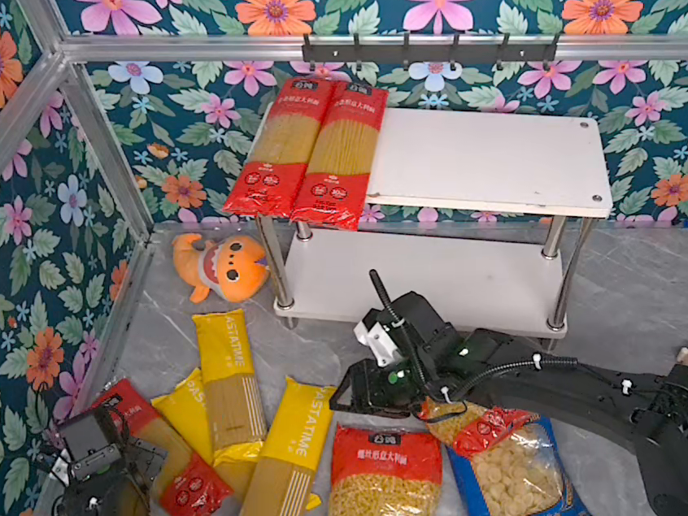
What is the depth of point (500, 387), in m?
0.622
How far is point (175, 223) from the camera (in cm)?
127.6
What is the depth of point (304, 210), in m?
0.740
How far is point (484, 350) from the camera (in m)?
0.665
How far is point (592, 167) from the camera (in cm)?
82.2
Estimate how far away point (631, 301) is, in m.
1.118
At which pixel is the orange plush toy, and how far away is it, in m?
(236, 267), 1.052 m
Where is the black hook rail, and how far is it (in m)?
(355, 52), 0.939 m
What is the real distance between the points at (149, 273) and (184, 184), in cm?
19.0
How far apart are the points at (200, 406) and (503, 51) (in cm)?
74.2
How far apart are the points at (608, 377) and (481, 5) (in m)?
0.623
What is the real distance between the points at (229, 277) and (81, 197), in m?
0.305
